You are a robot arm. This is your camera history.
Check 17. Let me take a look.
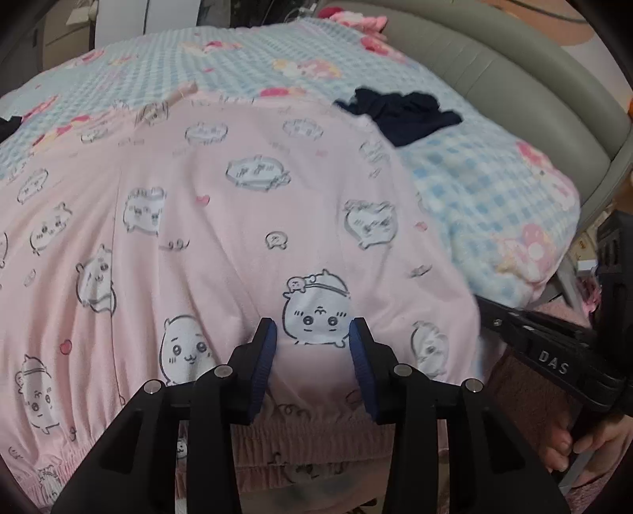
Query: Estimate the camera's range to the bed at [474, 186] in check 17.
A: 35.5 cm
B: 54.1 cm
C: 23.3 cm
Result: C: 23.3 cm
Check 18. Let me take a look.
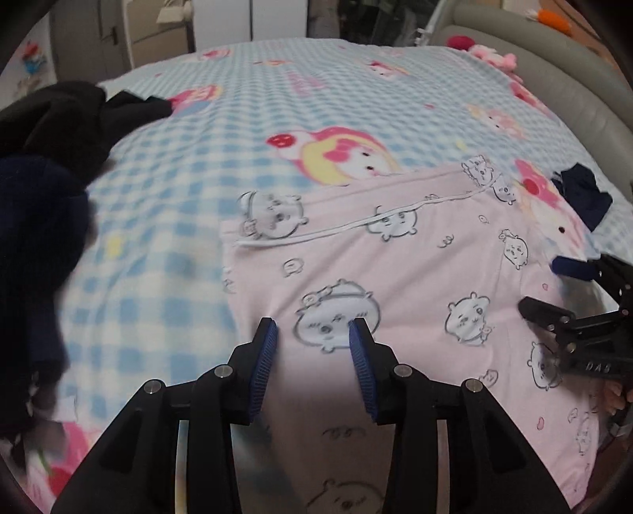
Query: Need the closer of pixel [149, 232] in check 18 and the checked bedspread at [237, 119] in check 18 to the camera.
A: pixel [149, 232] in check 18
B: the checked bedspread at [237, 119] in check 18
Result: A: pixel [149, 232] in check 18
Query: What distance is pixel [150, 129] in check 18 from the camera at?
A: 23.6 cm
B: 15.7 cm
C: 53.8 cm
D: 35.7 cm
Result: A: 23.6 cm
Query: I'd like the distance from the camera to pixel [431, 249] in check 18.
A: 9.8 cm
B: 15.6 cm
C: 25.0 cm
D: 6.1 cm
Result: B: 15.6 cm
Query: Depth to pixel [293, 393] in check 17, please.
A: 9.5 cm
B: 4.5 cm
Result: A: 9.5 cm
